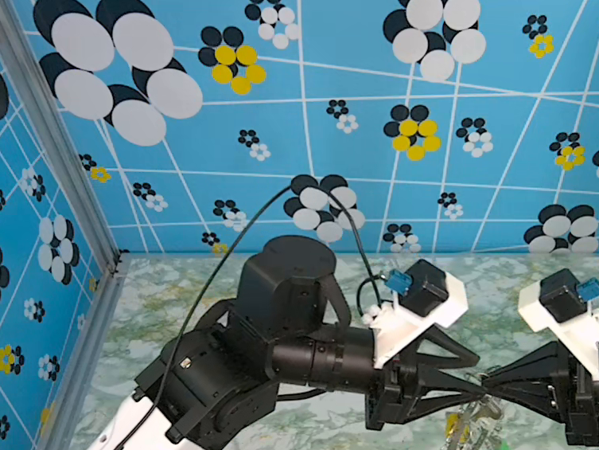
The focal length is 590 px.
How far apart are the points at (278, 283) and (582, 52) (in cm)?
77.7
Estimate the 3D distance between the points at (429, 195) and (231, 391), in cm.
82.4
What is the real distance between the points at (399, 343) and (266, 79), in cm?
67.5
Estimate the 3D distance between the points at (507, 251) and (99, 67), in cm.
84.8
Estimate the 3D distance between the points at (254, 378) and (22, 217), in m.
0.753
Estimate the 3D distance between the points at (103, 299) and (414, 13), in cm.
81.5
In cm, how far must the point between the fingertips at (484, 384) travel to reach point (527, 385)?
3.9
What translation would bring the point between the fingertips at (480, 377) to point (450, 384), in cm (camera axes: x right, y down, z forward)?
-3.3, 0.1, -4.1
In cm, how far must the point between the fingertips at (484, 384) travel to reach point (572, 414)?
8.4
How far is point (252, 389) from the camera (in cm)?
43.5
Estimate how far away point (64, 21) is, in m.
0.888
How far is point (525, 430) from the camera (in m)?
0.973
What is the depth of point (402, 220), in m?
1.208
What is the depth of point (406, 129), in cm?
104.1
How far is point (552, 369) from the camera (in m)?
0.501
